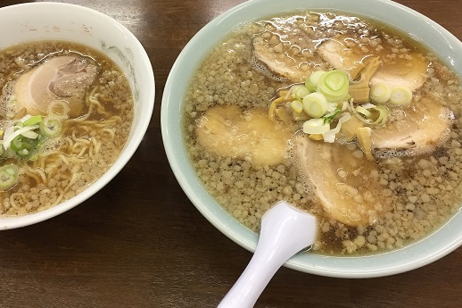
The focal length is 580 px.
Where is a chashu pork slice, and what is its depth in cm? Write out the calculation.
Position in the image: (386, 70)
Edge pixels: (317, 50), (426, 76)
Size in pixels = √((426 - 317)² + (76 - 50)²) = 112 px
True size ≈ 12.1 cm
Distance = focal length × true size / size in pixels = 580 × 12.1 / 112 = 62.7 cm
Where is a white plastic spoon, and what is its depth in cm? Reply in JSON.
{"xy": [267, 260], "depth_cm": 47.9}
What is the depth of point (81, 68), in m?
0.64
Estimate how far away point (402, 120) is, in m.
0.59
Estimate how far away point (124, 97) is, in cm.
60.8
